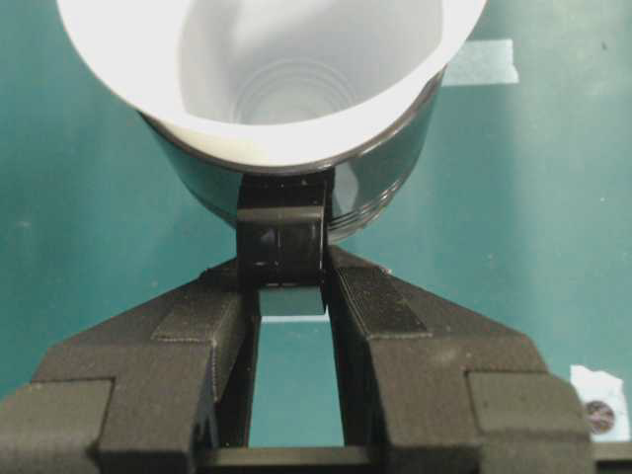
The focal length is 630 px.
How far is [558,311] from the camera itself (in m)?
0.220

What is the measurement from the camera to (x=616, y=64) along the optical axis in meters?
0.235

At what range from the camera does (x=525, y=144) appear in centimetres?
23.3

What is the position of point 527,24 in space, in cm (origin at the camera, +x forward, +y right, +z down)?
(24.1, 8.6, -8.0)

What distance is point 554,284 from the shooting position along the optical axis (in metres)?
0.222

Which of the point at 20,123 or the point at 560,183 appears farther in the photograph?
the point at 20,123

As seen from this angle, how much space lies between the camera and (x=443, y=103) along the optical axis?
0.238m

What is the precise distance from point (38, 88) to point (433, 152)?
6.28 inches

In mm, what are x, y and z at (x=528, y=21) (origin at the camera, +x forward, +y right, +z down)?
(241, 86, -82)

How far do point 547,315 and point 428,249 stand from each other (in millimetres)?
47

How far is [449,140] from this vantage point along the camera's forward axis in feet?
0.771

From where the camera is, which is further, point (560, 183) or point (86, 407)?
point (560, 183)

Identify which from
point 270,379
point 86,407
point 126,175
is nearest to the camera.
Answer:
point 86,407

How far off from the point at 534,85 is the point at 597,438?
5.06 inches

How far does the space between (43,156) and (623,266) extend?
0.726 feet

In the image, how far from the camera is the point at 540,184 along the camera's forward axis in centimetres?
22.9

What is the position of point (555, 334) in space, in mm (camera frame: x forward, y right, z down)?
(218, 87, 35)

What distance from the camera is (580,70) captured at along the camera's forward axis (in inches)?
9.30

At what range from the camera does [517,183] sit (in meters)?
0.230

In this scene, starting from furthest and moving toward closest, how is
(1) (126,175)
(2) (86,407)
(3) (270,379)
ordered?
(1) (126,175) > (3) (270,379) > (2) (86,407)

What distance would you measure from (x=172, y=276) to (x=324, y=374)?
0.067 metres

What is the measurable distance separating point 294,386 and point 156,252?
7.2 centimetres
